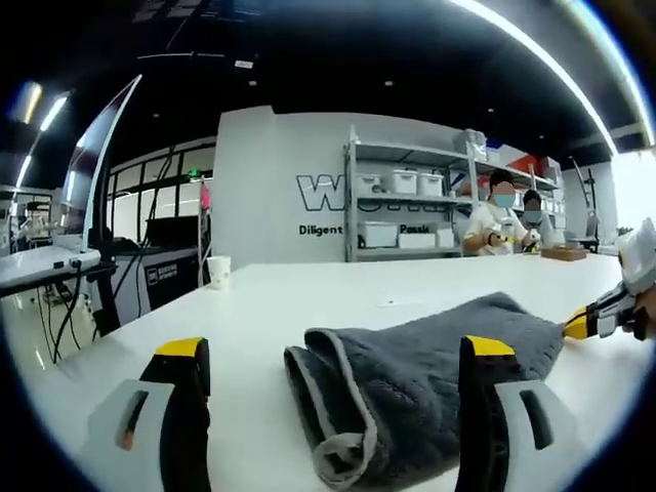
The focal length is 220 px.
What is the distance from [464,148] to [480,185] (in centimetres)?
75.9

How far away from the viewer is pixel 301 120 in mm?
2607

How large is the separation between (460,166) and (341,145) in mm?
1708

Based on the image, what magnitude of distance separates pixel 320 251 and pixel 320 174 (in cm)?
97.6

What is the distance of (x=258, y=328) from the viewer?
309 millimetres

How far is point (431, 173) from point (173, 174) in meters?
4.183

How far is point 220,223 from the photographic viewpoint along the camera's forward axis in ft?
7.904

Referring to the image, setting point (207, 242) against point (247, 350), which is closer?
point (247, 350)

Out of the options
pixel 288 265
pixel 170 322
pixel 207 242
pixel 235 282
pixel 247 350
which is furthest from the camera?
pixel 207 242

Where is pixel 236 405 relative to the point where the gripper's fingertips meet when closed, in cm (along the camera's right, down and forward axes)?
(-8.2, 9.1, 1.4)

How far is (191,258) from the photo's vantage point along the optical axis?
2.215m

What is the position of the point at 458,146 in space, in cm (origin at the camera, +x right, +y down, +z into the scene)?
(180.7, -140.8, 248.6)

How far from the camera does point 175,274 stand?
1.835 m

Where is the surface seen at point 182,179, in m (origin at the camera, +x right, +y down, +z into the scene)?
(-2.516, -1.092, 2.913)

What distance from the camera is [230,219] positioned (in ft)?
7.975

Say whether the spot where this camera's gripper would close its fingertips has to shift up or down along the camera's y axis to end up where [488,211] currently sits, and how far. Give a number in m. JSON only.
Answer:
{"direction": "up", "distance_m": 0.295}

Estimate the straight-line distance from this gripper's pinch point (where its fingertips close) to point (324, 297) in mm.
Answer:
360

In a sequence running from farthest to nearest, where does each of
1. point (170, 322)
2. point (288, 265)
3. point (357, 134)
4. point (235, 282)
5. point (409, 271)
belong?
point (357, 134) > point (288, 265) > point (409, 271) > point (235, 282) > point (170, 322)

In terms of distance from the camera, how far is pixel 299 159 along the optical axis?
2.627 meters

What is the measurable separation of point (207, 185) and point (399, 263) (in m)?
2.540

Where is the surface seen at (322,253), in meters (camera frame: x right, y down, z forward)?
(-0.122, 0.112, 2.704)

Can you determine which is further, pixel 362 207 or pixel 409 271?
pixel 362 207

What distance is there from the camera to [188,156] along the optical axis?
2.906 m

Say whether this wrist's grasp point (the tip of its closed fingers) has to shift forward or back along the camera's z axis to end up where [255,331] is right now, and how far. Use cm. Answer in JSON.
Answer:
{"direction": "forward", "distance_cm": 17.2}

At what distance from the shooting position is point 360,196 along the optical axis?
6.883 feet

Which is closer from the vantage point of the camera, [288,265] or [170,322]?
[170,322]

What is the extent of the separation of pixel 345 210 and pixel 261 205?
1.040m
